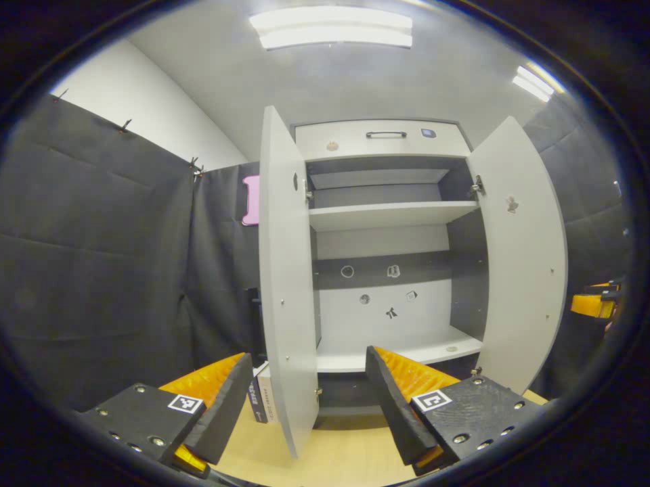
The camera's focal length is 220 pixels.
depth reading for the shoe cabinet at x=382, y=142 = 57 cm.
